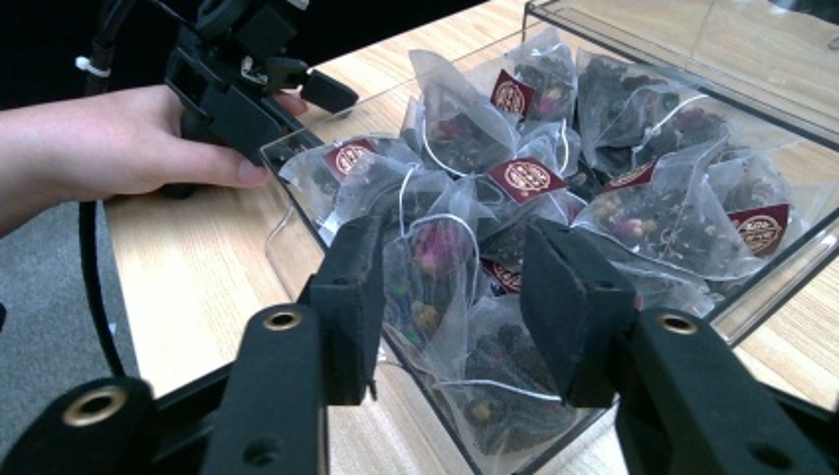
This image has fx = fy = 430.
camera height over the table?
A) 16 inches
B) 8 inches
B) 8 inches
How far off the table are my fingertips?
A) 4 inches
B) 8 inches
A) 4 inches
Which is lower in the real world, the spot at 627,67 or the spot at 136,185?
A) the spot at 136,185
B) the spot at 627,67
A) the spot at 136,185
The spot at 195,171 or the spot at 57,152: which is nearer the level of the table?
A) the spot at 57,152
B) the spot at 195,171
B) the spot at 195,171
